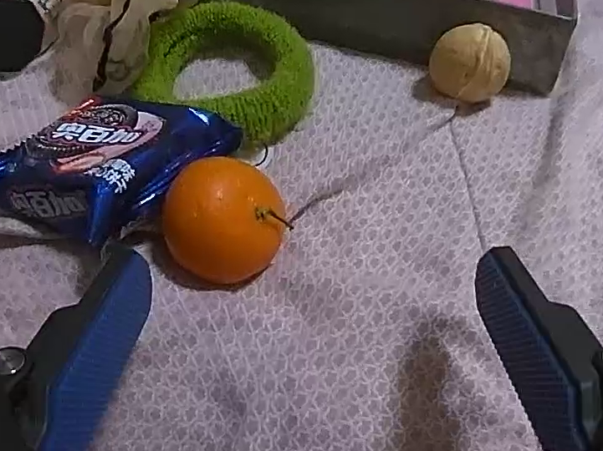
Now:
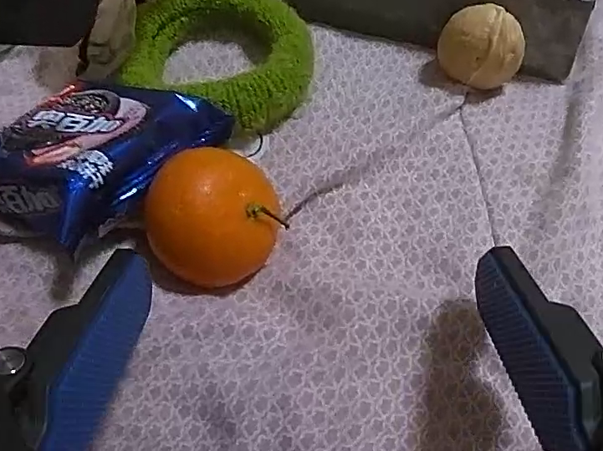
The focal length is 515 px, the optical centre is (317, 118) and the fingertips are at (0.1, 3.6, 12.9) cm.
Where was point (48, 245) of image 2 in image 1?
[72, 247]
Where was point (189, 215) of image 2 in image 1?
[204, 217]
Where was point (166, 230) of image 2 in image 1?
[182, 232]
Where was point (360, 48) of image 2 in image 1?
[358, 65]
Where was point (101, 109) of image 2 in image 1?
[120, 122]
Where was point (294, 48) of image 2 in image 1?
[296, 65]
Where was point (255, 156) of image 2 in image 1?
[261, 165]
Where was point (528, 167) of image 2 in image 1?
[513, 174]
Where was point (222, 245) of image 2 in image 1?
[233, 245]
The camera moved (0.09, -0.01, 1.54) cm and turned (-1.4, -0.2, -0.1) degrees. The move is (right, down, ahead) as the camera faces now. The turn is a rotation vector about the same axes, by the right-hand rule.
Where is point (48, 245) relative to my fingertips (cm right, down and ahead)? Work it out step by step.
In image 1: (72, 247)
Lens distortion: too large to triangulate
Depth ≈ 13.1 cm
Right of the camera ≈ -7.8 cm
Down from the camera ≈ 3.7 cm
From the fingertips = (right, down, depth) - fingertips = (-7.8, 3.7, 13.1) - (0.1, 3.6, 12.9) = (-7.9, 0.1, 0.2) cm
If I closed now, would that point be between the fingertips? no
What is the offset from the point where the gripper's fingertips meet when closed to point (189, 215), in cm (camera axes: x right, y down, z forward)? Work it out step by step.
In image 1: (204, 217)
Lens distortion: small
Without the rotation = (204, 217) rotated by (1.4, 0.2, 0.1) degrees = (206, 204)
Disparity in x = 206 - 189 = 17 px
Pixels from centre = 206 - 317 = -111 px
Depth = (focal length × move right - pixels from centre × move ahead) / disparity = (515 × 0.09 - (-111) × 1.54) / 17 = (46.35 - (-170.94)) / 17 = 217.29 / 17 = 12.8 cm
Right of the camera = (x - centre x) × depth / focal length = (189 - 317) × 12.8 / 515 = -3.2 cm
Down from the camera = (y - centre y) × depth / focal length = (215 - 118) × 12.8 / 515 = 2.4 cm
From the fingertips = (right, down, depth) - fingertips = (-3.2, 2.4, 12.8) - (0.1, 3.6, 12.9) = (-3.3, -1.2, -0.1) cm
If I closed now, would that point be between the fingertips? maybe
